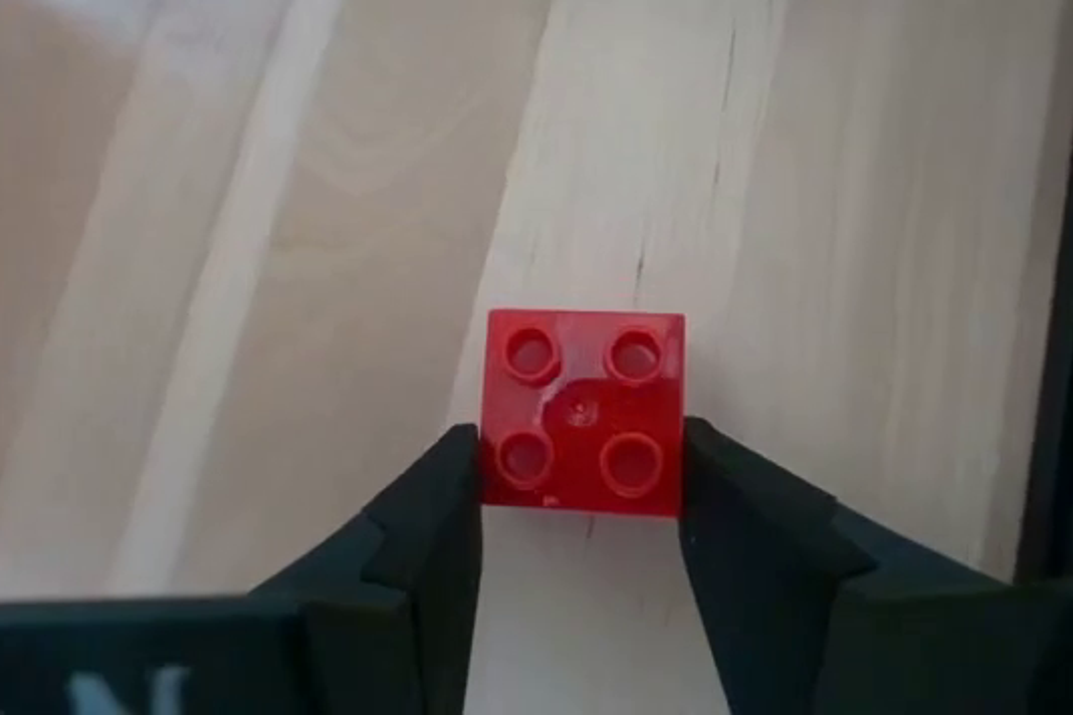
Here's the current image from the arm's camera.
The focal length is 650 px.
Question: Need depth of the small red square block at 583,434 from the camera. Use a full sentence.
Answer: The distance from the camera to the small red square block at 583,434 is 0.102 m.

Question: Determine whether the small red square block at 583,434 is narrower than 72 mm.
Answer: Yes.

